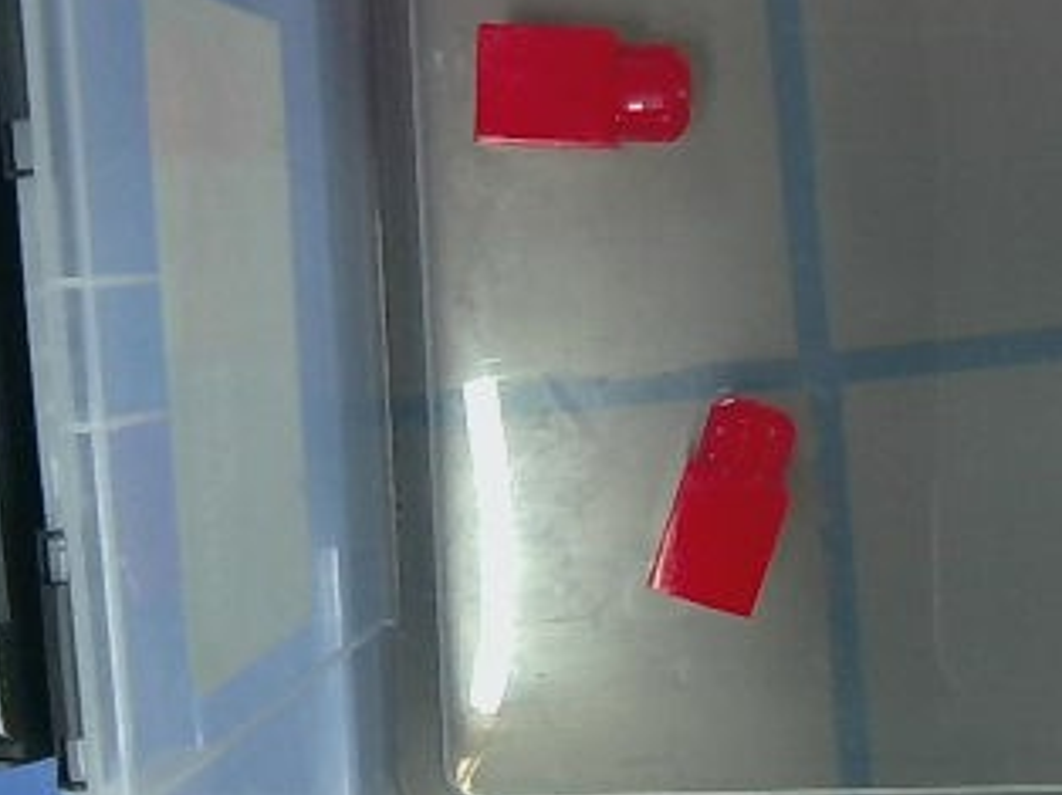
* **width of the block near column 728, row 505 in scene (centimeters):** 3.2
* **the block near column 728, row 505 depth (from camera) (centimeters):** 44.0
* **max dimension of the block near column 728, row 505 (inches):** 2.3
